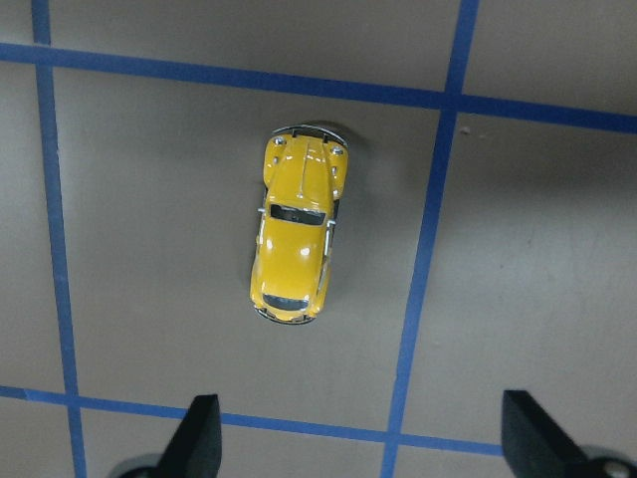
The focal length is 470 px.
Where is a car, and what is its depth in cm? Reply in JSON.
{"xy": [306, 154], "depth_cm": 27.2}
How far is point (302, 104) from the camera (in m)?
0.279
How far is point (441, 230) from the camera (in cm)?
30.2
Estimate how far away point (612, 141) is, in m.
0.277
